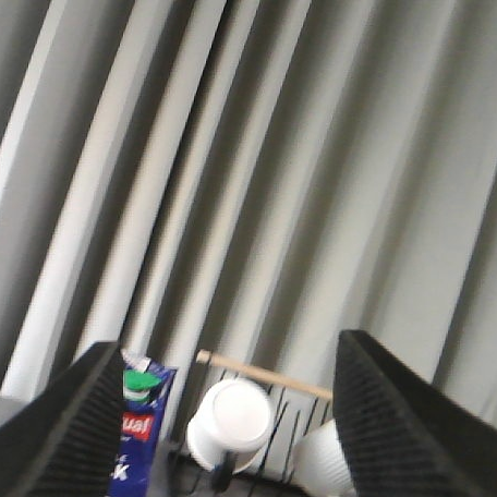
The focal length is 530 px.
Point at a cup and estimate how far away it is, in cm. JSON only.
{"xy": [230, 427], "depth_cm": 60.8}
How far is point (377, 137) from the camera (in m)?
0.836
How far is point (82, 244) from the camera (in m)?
0.786
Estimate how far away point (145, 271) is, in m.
0.808
